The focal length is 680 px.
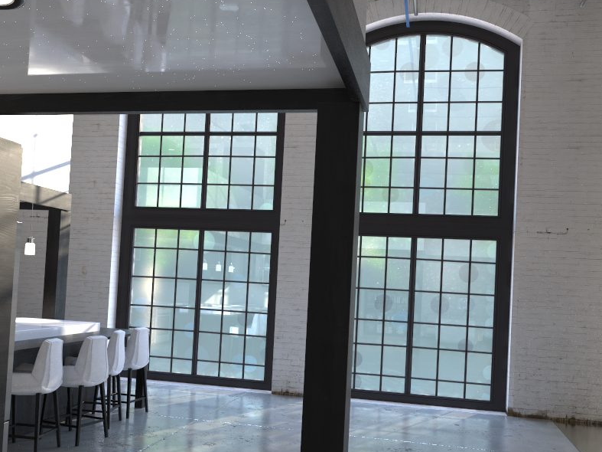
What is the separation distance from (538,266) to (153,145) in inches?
221

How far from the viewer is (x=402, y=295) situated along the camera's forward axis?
9.15m

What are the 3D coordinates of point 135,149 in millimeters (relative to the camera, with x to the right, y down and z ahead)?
(-2454, -1141, 10032)

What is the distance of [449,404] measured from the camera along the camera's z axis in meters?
8.85

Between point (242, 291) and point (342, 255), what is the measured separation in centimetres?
719

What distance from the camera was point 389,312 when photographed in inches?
361

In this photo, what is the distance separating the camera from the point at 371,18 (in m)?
9.25

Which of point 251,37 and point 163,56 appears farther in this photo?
point 163,56

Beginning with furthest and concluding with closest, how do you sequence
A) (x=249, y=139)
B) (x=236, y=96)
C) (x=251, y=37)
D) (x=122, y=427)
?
(x=249, y=139), (x=122, y=427), (x=236, y=96), (x=251, y=37)

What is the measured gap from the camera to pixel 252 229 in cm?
957

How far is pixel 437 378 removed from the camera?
8.95 m

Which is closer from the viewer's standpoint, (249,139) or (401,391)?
(401,391)

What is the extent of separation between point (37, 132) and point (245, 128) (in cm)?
337

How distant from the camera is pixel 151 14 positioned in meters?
2.03

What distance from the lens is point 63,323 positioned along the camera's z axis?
6.93 metres

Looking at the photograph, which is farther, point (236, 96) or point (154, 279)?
point (154, 279)

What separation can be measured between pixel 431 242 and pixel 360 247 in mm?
946

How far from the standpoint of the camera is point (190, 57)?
2.41 metres

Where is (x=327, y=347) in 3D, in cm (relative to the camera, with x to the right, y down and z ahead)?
(10, 45, 249)

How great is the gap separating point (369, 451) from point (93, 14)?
200 inches

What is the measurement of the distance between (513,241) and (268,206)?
10.9 ft

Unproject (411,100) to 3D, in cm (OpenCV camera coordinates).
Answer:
(149, -169, 937)

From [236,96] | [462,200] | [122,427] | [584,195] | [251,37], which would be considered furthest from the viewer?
[462,200]
